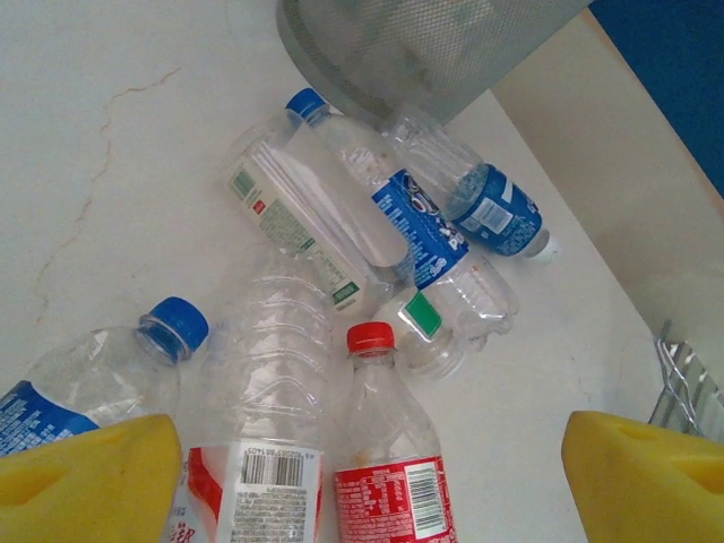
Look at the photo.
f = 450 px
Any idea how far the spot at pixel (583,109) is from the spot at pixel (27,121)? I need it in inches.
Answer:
roughly 23.4 inches
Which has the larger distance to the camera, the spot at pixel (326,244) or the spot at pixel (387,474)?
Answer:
the spot at pixel (326,244)
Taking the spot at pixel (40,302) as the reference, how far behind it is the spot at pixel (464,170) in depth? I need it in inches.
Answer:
roughly 6.0 inches
